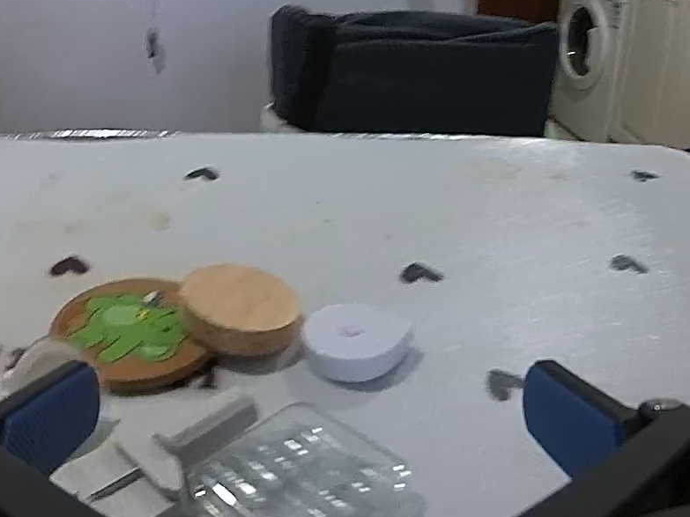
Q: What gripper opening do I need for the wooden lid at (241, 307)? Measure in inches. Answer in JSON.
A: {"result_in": 2.7}
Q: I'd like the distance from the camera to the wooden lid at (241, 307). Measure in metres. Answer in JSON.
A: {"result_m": 0.351}
